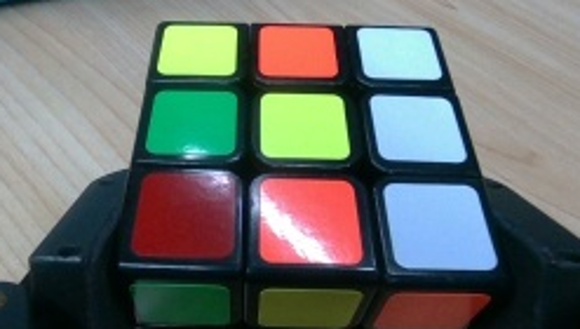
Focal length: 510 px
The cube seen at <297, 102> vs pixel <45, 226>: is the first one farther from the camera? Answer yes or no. no
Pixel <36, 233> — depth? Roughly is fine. 15 centimetres
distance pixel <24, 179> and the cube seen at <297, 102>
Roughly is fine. 12 centimetres
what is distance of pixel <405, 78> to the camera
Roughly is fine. 8 centimetres
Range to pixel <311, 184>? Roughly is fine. 7 centimetres
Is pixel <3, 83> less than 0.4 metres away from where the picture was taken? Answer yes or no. yes
